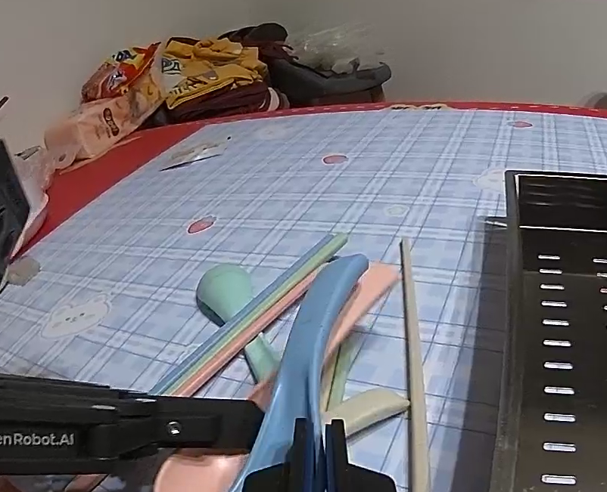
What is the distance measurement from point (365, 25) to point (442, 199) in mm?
1101

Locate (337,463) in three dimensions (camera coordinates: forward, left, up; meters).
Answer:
(0.095, -0.008, -0.048)

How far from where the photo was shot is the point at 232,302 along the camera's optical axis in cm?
27.5

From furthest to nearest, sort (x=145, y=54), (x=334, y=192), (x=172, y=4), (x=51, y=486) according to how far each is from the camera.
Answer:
(x=172, y=4)
(x=145, y=54)
(x=334, y=192)
(x=51, y=486)

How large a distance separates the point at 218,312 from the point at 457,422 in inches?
6.11

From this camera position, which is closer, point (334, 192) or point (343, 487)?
point (343, 487)

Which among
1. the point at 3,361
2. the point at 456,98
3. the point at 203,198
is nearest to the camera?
the point at 3,361

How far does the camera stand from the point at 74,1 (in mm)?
843

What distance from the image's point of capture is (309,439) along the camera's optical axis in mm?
107

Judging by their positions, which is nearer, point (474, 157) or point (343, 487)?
point (343, 487)

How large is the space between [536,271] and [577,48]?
1.128 m

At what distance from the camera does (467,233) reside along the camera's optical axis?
313 millimetres

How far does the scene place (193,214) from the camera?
0.448 meters

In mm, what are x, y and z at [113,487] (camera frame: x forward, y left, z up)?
(188, 93, -113)

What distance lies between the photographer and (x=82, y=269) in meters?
0.403

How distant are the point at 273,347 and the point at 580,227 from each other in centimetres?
22.5

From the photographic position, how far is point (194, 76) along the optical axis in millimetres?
1011

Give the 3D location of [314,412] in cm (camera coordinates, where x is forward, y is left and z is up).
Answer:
(12.5, -0.3, -4.7)

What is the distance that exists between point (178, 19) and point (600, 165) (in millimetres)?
1114

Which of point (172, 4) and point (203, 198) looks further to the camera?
point (172, 4)

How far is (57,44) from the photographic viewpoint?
0.827 meters

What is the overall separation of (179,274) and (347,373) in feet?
0.578

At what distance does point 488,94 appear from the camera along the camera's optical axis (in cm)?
121.9
